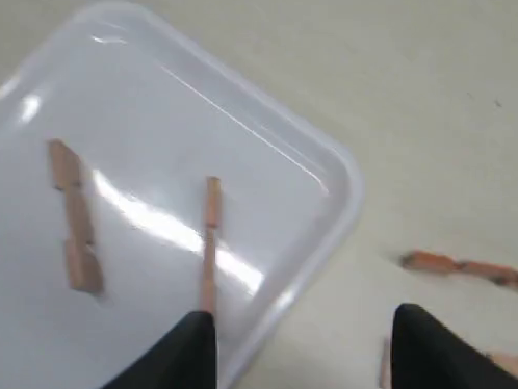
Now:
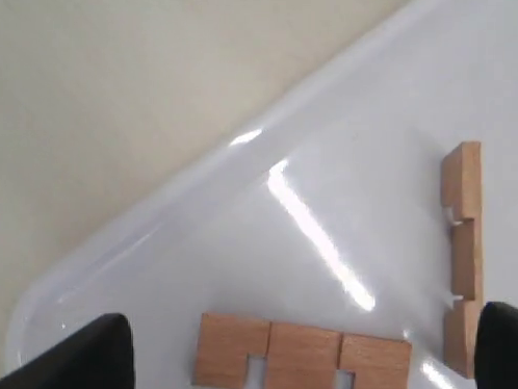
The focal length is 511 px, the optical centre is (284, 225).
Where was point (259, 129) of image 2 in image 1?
out of view
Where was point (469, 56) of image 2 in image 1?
[74, 79]
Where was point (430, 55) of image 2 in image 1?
[45, 85]
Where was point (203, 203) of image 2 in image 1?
out of view
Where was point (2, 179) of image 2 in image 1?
out of view
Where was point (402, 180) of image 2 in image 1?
[43, 175]
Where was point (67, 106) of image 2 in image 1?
out of view
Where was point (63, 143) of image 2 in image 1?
out of view
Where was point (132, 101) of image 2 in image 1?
out of view
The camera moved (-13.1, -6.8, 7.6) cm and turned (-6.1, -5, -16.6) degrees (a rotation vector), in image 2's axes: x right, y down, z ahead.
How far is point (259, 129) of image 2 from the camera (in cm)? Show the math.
Match in image 1: out of view, so can't triangulate
Depth ≈ 19.4 cm
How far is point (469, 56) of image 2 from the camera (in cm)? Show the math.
Match in image 1: (74, 79)
Lens distortion: small
Corrected for the turn = (74, 79) rotated by (6.1, 5, 16.6) degrees = (175, -25)
Shift in x = 175 − 469 = -294 px
Pixels from centre = 175 − 284 = -109 px
Depth = (focal length × move right − pixels from centre × move ahead) / shift = (511 × (-13.1) − (-109) × 7.6) / (-294) = (-6694.1 − (-828.4)) / (-294) = -5865.7 / (-294) = 20.0 cm
